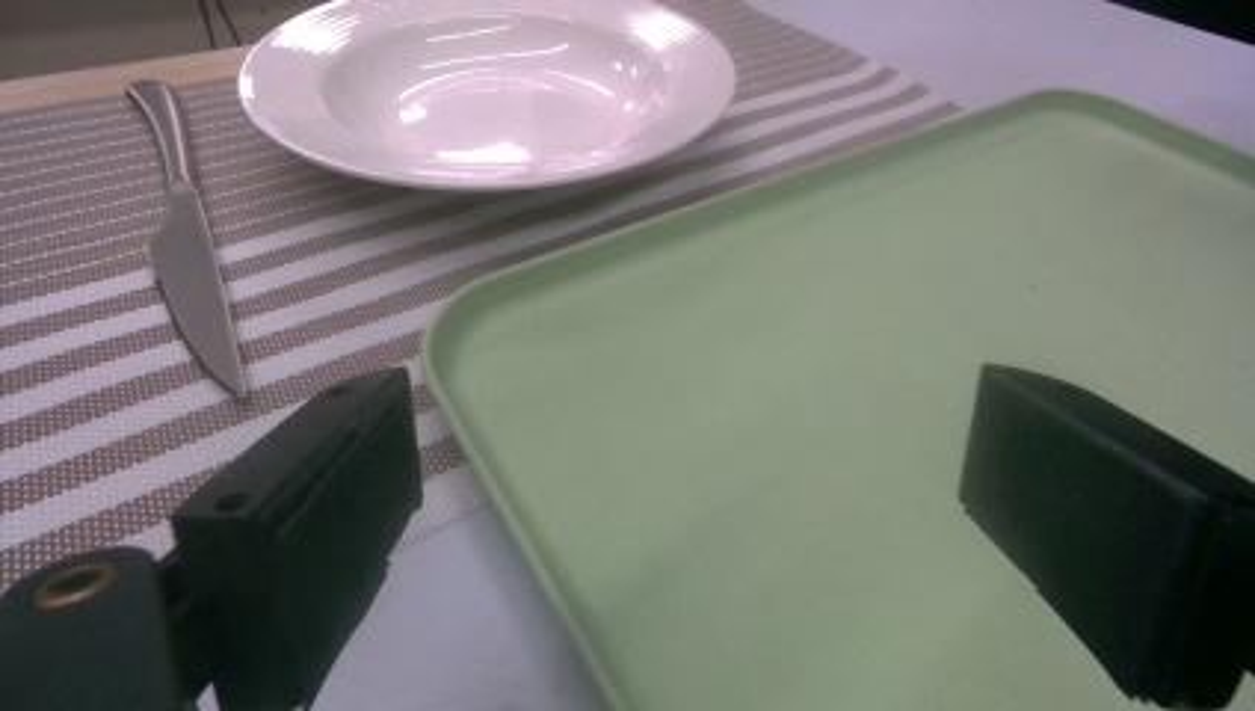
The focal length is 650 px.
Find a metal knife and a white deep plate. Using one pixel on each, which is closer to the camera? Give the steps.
Metal knife: at (190, 268), depth ≈ 22.3 cm
White deep plate: at (489, 90), depth ≈ 32.1 cm
Comparison: 22.3 < 32.1
Closer: metal knife
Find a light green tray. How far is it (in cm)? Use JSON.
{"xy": [827, 342], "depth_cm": 21.8}
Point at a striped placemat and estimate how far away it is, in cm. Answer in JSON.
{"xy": [90, 368], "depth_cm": 19.3}
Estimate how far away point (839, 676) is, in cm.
14.6
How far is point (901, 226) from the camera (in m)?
0.266
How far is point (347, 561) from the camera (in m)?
0.073
